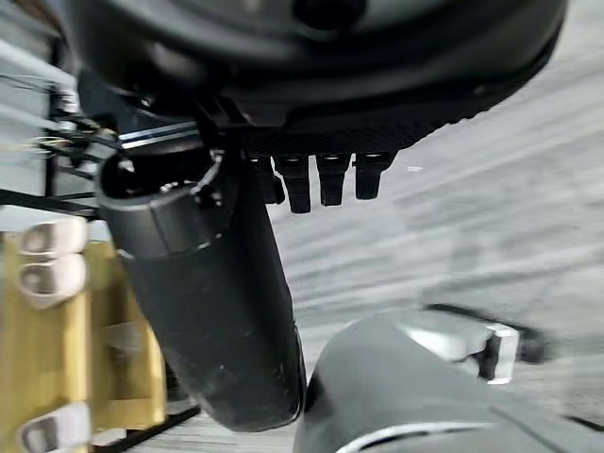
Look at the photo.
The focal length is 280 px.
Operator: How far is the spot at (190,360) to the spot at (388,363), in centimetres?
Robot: It's about 8.0 centimetres.
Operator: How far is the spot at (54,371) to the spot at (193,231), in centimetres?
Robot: It's about 99.4 centimetres.
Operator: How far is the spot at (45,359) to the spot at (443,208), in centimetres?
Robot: It's about 105.3 centimetres.
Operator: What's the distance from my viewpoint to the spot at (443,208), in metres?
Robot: I'd say 0.622 metres.
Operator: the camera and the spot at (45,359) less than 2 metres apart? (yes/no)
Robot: yes
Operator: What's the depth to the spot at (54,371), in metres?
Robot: 0.739 metres from the camera.
